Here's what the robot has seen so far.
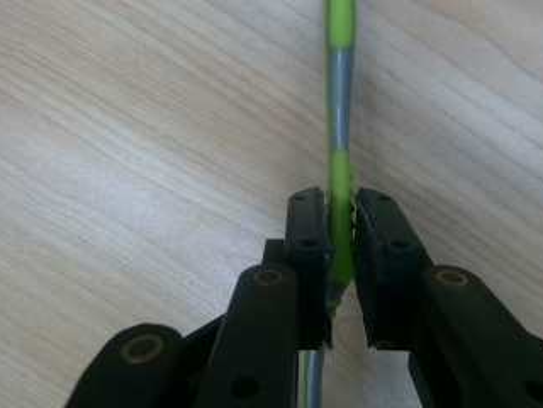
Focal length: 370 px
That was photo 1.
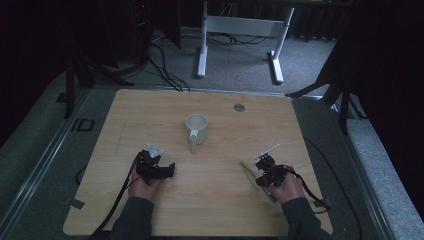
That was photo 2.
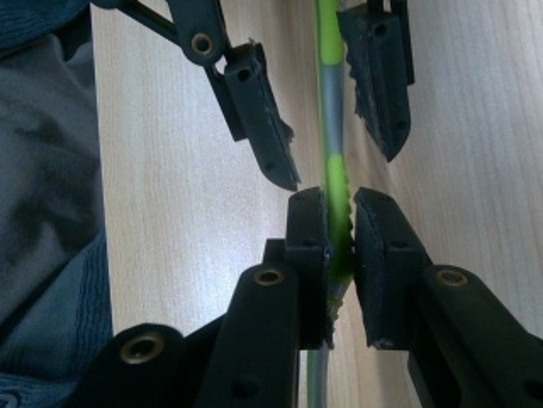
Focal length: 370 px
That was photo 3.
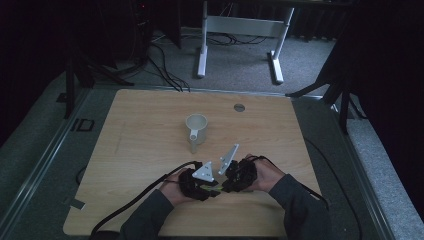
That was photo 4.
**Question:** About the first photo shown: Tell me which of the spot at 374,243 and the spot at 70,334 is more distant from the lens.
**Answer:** spot at 70,334

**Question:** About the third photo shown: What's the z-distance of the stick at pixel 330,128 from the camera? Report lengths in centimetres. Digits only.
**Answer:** 9.5

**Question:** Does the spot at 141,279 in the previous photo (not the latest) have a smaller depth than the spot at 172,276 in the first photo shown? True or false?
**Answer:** False.

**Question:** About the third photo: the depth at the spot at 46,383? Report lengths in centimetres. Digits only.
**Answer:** 20.6

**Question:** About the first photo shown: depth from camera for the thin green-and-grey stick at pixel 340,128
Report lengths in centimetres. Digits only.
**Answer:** 9.5

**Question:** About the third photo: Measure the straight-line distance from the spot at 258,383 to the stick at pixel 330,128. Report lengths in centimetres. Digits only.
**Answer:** 6.5

